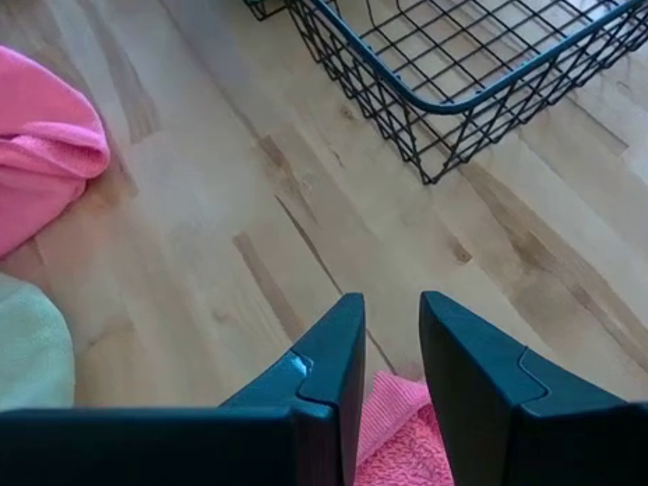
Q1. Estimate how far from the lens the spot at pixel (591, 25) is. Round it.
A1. 22 centimetres

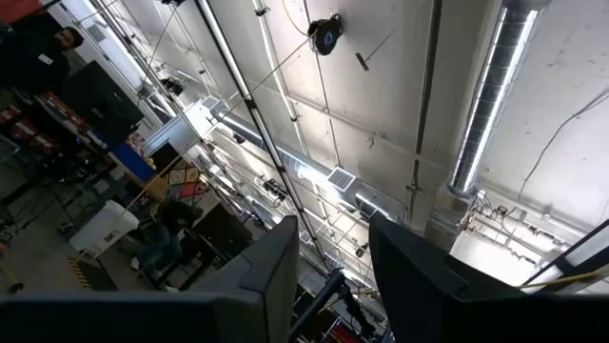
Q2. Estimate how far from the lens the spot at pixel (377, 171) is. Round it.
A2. 341 centimetres

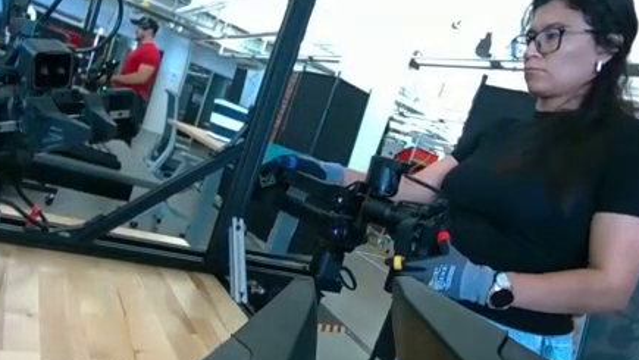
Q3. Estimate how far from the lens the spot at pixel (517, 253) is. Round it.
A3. 89 centimetres

